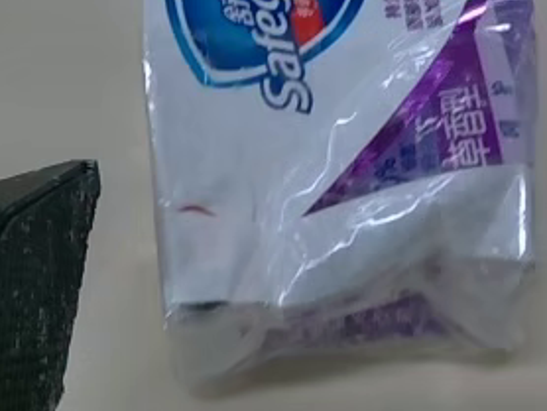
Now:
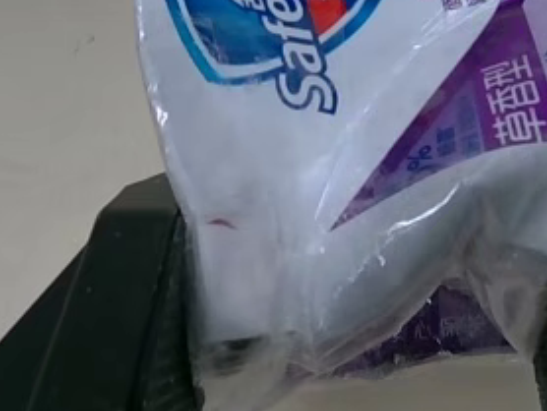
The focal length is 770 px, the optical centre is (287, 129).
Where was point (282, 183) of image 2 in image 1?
moved
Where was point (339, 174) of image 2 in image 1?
moved
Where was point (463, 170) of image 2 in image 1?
moved
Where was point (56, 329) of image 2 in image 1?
on the gripper
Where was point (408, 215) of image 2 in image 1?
moved
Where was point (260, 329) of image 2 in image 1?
moved
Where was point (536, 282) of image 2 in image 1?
moved
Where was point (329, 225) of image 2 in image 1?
moved
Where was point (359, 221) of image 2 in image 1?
moved
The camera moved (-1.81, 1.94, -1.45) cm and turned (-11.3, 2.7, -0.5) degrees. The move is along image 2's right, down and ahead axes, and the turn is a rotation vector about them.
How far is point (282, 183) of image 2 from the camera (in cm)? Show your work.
Same point in image 1: it moved, so can't triangulate
Estimated depth ≈ 7.7 cm
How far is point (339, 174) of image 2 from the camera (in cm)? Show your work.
Same point in image 1: it moved, so can't triangulate
Estimated depth ≈ 7.7 cm
